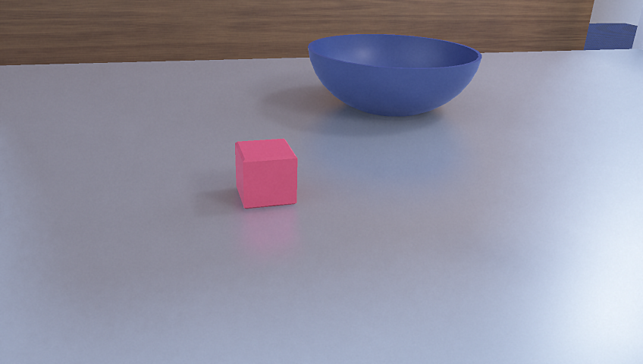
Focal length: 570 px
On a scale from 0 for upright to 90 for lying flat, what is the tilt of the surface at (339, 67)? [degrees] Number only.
10
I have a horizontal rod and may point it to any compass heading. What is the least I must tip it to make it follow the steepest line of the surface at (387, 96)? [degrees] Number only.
56
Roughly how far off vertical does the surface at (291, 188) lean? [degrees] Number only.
0
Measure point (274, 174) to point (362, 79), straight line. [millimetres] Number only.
158
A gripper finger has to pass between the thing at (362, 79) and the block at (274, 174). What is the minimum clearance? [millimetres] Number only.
125
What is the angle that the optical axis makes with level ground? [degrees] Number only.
24
